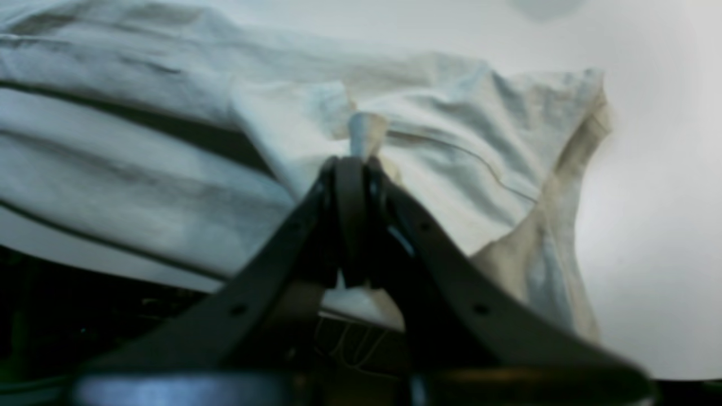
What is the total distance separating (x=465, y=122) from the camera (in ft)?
0.688

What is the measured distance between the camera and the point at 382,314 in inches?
7.76

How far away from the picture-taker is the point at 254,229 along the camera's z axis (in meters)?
0.215

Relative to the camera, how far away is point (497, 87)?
215 mm

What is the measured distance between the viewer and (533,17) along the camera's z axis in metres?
0.259

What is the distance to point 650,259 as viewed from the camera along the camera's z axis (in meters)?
0.209

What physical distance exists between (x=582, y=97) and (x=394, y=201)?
19.1 cm

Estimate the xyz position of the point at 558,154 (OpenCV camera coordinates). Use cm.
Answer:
(13.2, -3.3, 20.6)

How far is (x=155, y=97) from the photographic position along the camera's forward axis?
237 millimetres

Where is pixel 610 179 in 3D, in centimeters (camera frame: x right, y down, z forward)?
(18.0, -1.8, 22.3)

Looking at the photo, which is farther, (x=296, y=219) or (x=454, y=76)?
(x=454, y=76)

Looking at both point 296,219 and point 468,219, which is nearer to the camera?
point 296,219

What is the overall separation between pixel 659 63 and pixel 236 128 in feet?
1.118

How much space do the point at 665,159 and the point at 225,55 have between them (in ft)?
1.136

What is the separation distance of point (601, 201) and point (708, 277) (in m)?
0.085

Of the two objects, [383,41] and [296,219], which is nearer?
[296,219]

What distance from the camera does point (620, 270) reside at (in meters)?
0.207

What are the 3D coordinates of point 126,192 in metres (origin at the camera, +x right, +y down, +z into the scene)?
(-0.172, -0.008, 0.224)

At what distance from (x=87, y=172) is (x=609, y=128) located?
394mm

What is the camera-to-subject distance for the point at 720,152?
0.746 feet

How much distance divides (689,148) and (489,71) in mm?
165
